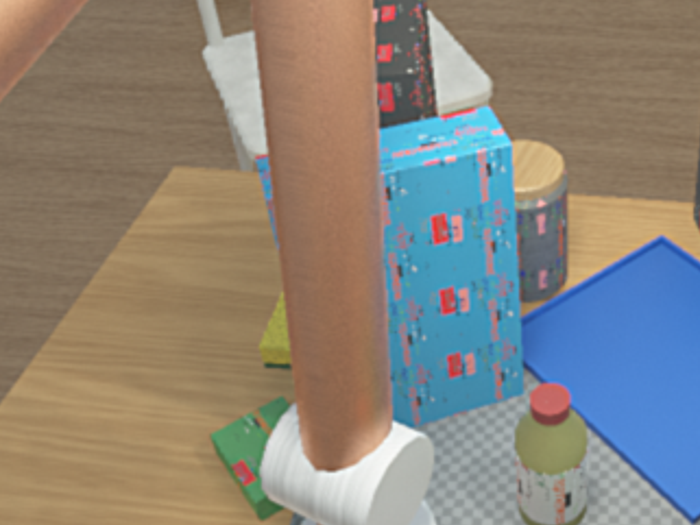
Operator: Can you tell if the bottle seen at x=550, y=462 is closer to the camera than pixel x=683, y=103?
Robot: yes
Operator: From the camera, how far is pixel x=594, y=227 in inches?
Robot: ~41.6 in
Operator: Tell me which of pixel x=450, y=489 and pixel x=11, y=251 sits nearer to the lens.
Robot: pixel x=450, y=489
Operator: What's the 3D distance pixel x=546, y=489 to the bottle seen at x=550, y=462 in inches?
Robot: ~1.3 in
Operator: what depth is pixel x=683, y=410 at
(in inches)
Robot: ~33.5 in
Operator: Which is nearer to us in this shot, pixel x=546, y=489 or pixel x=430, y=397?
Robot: pixel x=546, y=489
